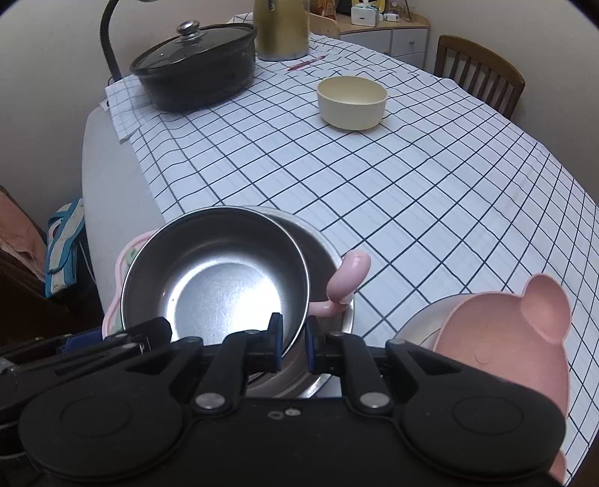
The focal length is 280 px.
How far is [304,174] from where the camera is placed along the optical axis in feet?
1.15

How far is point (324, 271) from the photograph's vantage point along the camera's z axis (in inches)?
7.50

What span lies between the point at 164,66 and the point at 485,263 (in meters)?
0.55

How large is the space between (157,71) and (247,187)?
0.947 feet

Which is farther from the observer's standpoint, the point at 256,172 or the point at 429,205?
the point at 256,172

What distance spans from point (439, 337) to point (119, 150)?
0.58 m

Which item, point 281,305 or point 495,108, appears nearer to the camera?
point 281,305

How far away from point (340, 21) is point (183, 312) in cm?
107.3

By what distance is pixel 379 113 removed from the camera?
1.210 ft

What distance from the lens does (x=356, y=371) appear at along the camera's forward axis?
0.233 feet

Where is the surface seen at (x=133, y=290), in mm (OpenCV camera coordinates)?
(-103, 22, 154)

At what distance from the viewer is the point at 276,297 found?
17.5 centimetres

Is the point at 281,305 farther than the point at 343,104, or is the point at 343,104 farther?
the point at 343,104

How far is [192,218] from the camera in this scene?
0.18 m

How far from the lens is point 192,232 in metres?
0.18

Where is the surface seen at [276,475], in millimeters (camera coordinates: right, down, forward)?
(-3, 37, 36)

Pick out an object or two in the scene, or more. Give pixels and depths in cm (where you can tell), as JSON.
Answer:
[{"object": "wooden chair", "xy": [480, 70], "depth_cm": 78.0}, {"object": "pink bear bowl", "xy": [513, 337], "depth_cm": 19.2}, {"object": "red pen", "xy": [306, 63], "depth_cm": 55.6}, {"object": "cream bowl", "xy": [352, 101]}, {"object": "yellow kettle", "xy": [280, 29], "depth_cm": 50.7}, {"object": "pink spoon handle", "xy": [349, 278], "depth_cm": 13.9}]

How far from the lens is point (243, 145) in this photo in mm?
392
